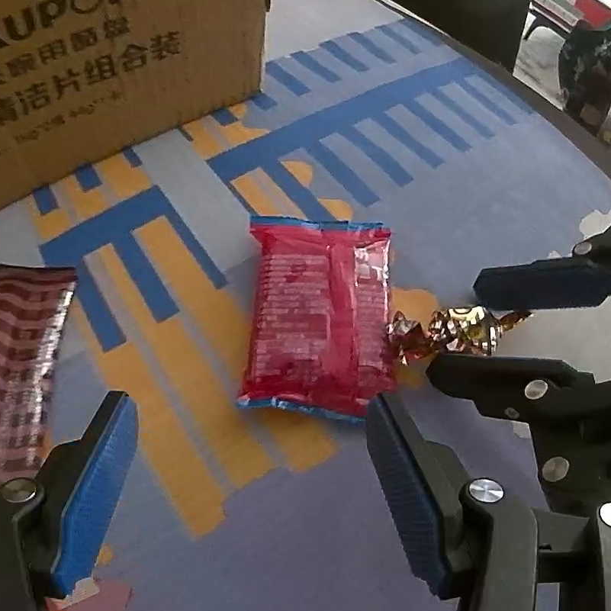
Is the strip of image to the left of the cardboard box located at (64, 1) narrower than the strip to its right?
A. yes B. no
A.

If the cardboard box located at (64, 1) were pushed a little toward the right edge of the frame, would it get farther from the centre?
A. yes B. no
B.

